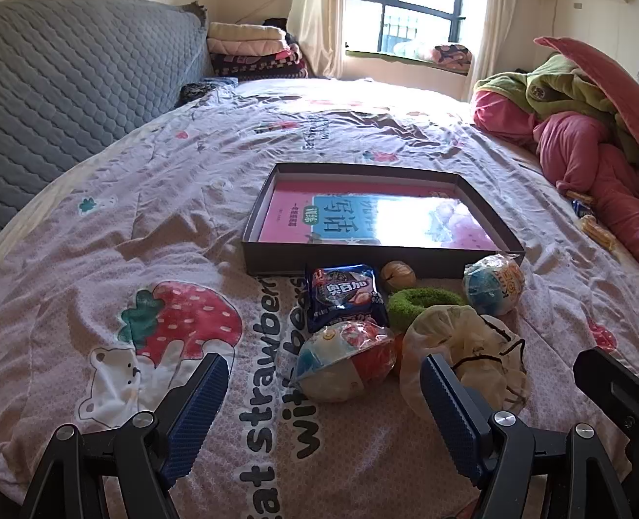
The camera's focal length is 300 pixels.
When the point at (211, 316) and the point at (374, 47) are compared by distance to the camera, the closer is the point at (211, 316).
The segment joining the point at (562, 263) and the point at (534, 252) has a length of 5.2cm.
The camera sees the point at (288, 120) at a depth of 72.8cm.
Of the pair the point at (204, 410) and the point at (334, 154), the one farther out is the point at (334, 154).
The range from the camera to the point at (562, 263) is 32.9cm.
